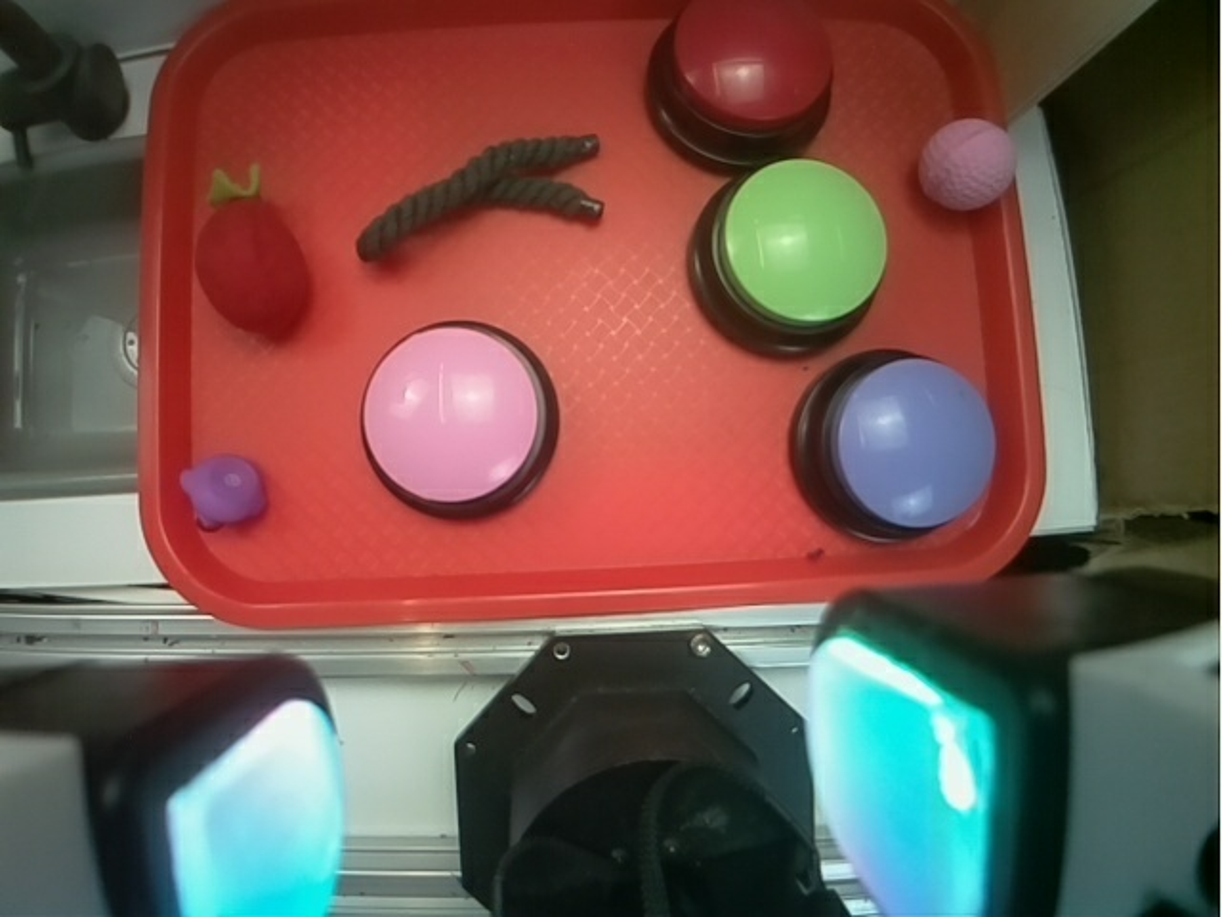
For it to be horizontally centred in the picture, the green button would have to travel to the left.
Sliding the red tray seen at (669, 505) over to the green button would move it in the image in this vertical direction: up.
